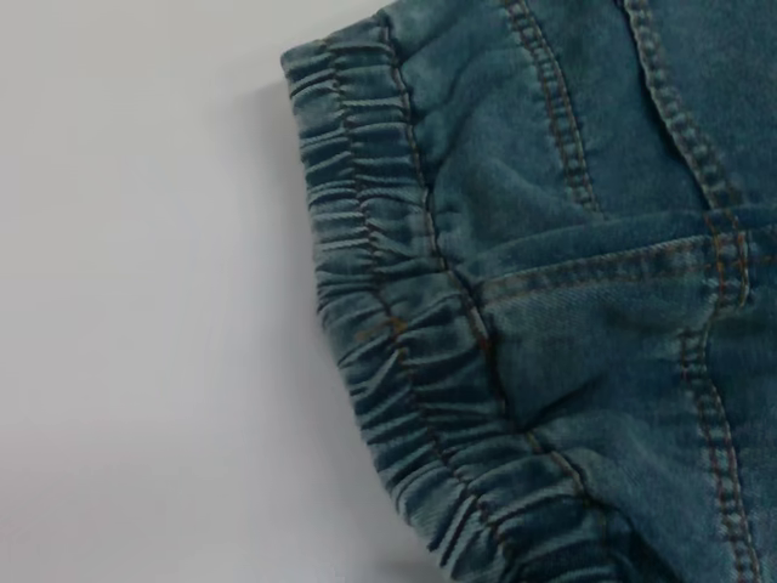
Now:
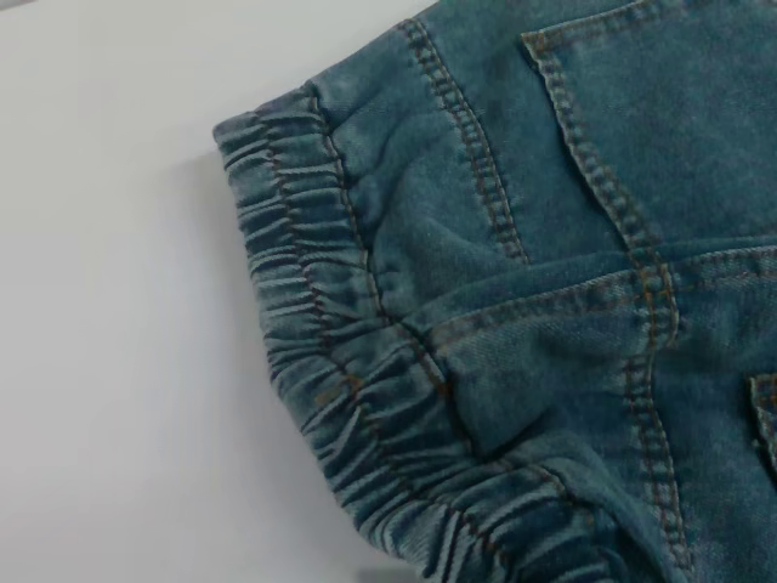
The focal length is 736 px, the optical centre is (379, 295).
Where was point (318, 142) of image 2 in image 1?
[386, 74]
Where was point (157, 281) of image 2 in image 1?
[217, 208]
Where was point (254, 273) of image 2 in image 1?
[311, 206]
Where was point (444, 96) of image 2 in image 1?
[522, 32]
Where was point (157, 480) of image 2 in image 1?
[208, 402]
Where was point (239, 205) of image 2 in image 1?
[302, 136]
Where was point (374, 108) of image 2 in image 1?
[446, 41]
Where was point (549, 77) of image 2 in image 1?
[634, 14]
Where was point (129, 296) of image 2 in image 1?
[189, 222]
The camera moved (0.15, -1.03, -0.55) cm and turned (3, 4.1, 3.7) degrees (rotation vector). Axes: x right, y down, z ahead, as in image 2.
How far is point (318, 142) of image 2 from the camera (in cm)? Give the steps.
Same point in image 1: (386, 74)
Lens distortion: small
Corrected for the turn = (386, 74) rotated by (-3, -4.1, -3.7) degrees = (321, 117)
Parallax in y = 117 - 142 = -25 px
Pixels from centre = 117 - 295 = -178 px
Depth = (focal length * move down - pixels from centre * move ahead) / parallax = (736 * (-1.03) - (-178) * (-0.55)) / (-25) = (-758.08 - 97.9) / (-25) = -855.98 / (-25) = 34.2 cm
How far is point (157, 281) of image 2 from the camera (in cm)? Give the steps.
Same point in image 1: (217, 208)
Lens distortion: small
Corrected for the turn = (217, 208) rotated by (-3, -4.1, -3.7) degrees = (158, 258)
Parallax in y = 258 - 281 = -23 px
Pixels from centre = 258 - 295 = -37 px
Depth = (focal length * move down - pixels from centre * move ahead) / parallax = (736 * (-1.03) - (-37) * (-0.55)) / (-23) = (-758.08 - 20.35) / (-23) = -778.43 / (-23) = 33.8 cm
